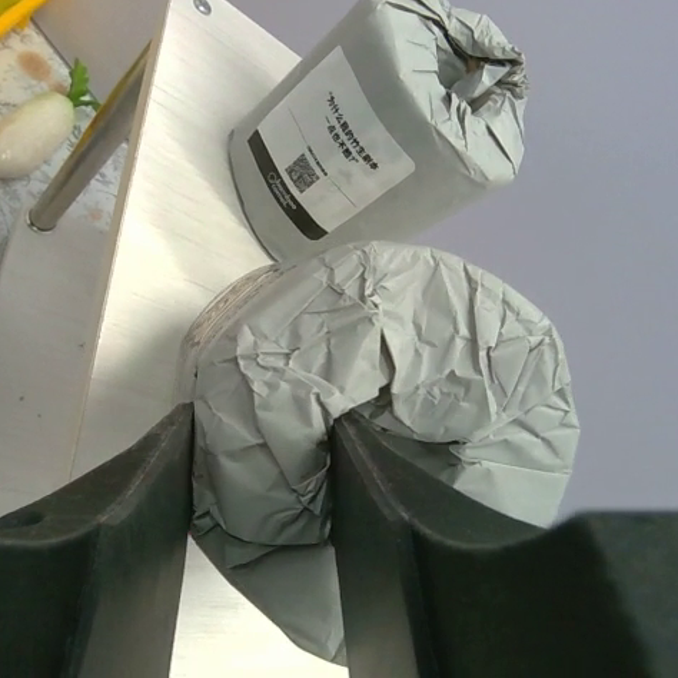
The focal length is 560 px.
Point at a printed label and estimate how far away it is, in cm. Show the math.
Location: (325, 155)
Endpoints: (289, 95), (364, 208)
Apparent span = √((364 − 289)² + (208 − 95)²) = 136 px
Real span ≈ 6.2 cm
Distance = focal length × real span ÷ apparent span = 560 × 6.2 ÷ 136 = 25.5 cm
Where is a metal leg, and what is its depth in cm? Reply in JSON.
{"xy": [109, 130], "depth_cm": 41.0}
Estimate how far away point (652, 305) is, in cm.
53.4
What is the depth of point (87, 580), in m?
0.06
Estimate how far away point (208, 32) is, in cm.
32.4
